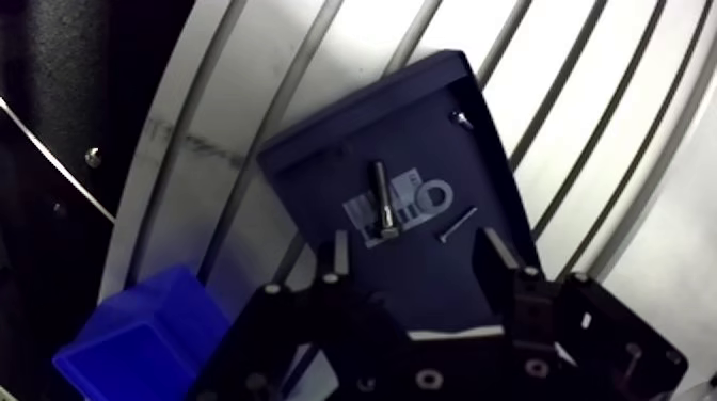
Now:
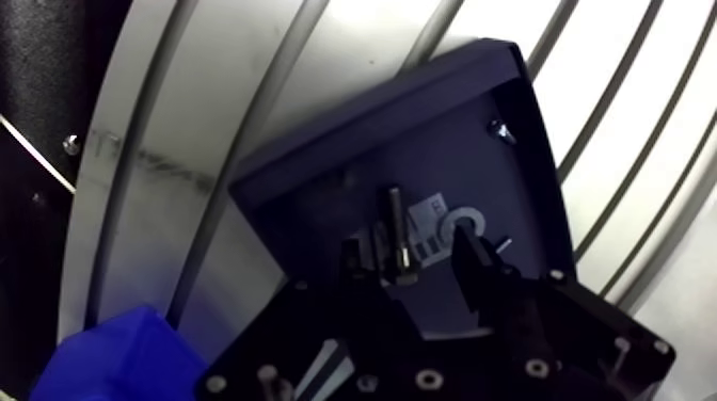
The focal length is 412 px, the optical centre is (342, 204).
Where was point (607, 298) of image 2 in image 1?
[574, 270]
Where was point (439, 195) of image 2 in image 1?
[414, 170]
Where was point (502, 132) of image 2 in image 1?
[461, 120]
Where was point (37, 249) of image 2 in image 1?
[56, 257]
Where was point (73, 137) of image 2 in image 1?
[94, 149]
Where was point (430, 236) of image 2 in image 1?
[409, 203]
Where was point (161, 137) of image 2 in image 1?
[204, 125]
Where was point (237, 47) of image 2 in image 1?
[263, 59]
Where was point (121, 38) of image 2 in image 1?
[175, 50]
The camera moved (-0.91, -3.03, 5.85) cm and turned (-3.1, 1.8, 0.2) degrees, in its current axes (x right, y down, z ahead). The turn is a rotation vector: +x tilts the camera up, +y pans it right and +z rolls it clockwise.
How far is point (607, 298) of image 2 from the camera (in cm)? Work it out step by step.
In image 1: (574, 270)
Lens distortion: too large to triangulate
Depth ≈ 24.3 cm
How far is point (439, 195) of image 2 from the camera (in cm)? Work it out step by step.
In image 1: (414, 170)
Lens distortion: small
With the camera's turn undone = (414, 170) rotated by (3.1, -1.8, -0.2) degrees = (401, 147)
Parallax in y = 147 - 195 = -48 px
Pixels from centre = 147 - 204 = -57 px
Depth = (focal length · move down - pixels from centre · move ahead) / parallax = (412 · (-3.03) - (-57) · 5.85) / (-48) = (-1248.36 - (-333.45)) / (-48) = -914.91 / (-48) = 19.1 cm
